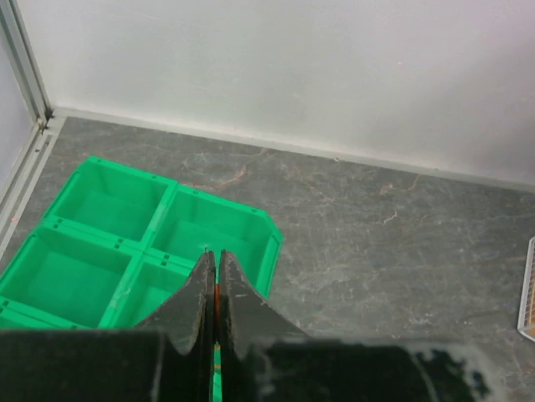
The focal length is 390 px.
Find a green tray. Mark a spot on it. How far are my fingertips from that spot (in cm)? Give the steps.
Where the fingertips would meet: pixel (216, 264), depth ~ 14.9 cm
Green tray: pixel (83, 259), depth ~ 55.7 cm
Forward = object depth - fingertip depth = 55.7 - 14.9 = 40.8 cm
Right of the fingertips ~ -19.8 cm
Down from the fingertips ~ 4.7 cm
Total distance = sqrt(forward**2 + right**2 + down**2) = sqrt(40.8**2 + (-19.8)**2 + 4.7**2) = 45.6 cm
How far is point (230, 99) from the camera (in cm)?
69.4
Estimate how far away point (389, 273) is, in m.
0.62
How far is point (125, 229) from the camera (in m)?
0.61
